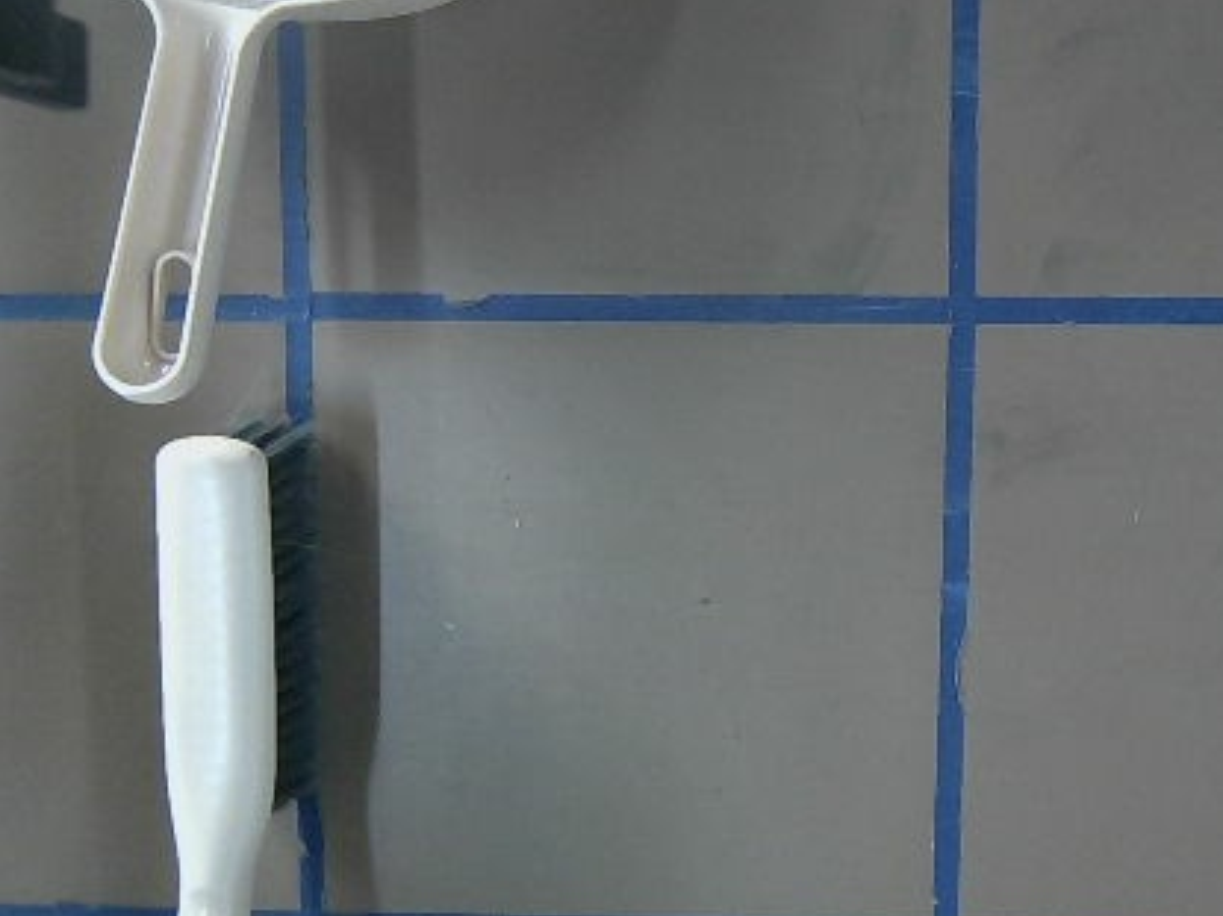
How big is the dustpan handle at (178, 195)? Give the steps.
True size ≈ 13.1 cm
Endpoints: (143, 402), (210, 7)
Size in pixels = sqrt((210 - 143)^2 + (402 - 7)^2) = 401 px
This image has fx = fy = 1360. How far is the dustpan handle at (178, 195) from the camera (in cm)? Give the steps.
Depth = focal length * true size / size in pixels = 1360 * 13.1 / 401 = 44.4 cm
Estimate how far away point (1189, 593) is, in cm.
50.4
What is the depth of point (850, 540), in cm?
50.7
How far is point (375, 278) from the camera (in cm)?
50.1
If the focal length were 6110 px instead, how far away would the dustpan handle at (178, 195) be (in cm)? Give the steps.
Depth = focal length * true size / size in pixels = 6110 * 13.1 / 401 = 199.6 cm
